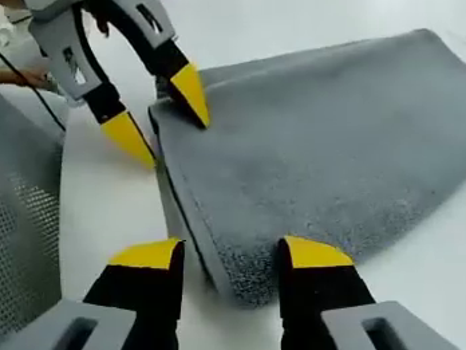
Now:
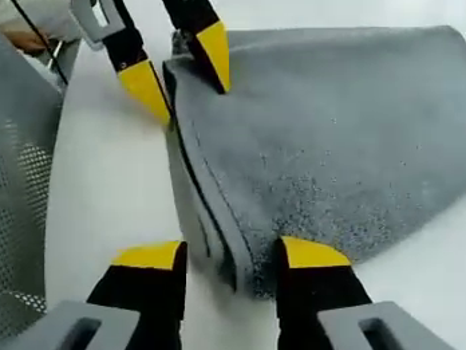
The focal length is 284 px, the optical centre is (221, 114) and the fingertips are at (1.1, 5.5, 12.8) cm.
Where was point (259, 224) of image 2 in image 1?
[247, 246]
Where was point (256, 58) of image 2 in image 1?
[233, 92]
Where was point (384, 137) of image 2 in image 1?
[365, 151]
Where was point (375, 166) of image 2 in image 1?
[355, 179]
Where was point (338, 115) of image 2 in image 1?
[316, 136]
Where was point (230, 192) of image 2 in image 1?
[216, 222]
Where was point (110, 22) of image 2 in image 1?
[87, 79]
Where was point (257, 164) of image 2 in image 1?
[239, 192]
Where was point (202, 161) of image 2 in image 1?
[189, 196]
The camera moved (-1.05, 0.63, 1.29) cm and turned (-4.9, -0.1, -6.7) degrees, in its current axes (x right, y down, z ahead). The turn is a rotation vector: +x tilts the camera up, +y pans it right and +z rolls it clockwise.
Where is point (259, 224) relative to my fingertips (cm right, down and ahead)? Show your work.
Same point in image 1: (247, 246)
Lens distortion: large, but it has little effect on this depth
Without the rotation = (247, 246) rotated by (4.9, 0.1, 6.7) degrees = (233, 220)
Parallax in x = 233 - 259 = -26 px
Pixels from centre = 233 - 221 = 12 px
Depth = (focal length * move right - pixels from centre * move ahead) / parallax = (284 * (-1.05) - 12 * 1.29) / (-26) = (-298.2 - 15.48) / (-26) = -313.68 / (-26) = 12.1 cm
Right of the camera: about 1.7 cm
Down from the camera: about 5.0 cm
From the fingertips = (right, down, depth) - fingertips = (1.7, 5.0, 12.1) - (1.1, 5.5, 12.8) = (0.6, -0.5, -0.7) cm
Would the fingertips close on that exact spot? yes
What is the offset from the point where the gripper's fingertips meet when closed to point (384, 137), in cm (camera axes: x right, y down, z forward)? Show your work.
Same point in image 1: (365, 151)
Lens distortion: too large to triangulate
Estimated depth: about 16.4 cm
Right of the camera: about 10.8 cm
Down from the camera: about 1.5 cm
From the fingertips = (right, down, depth) - fingertips = (10.8, 1.5, 16.4) - (1.1, 5.5, 12.8) = (9.7, -4.0, 3.6) cm
Would the fingertips close on that exact spot? no
